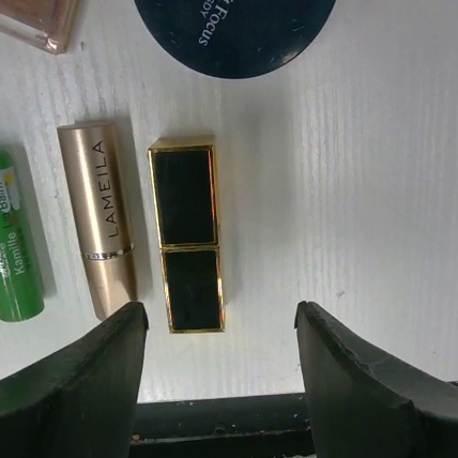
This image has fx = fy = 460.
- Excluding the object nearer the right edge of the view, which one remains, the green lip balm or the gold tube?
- the green lip balm
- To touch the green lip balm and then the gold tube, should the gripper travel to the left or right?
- right
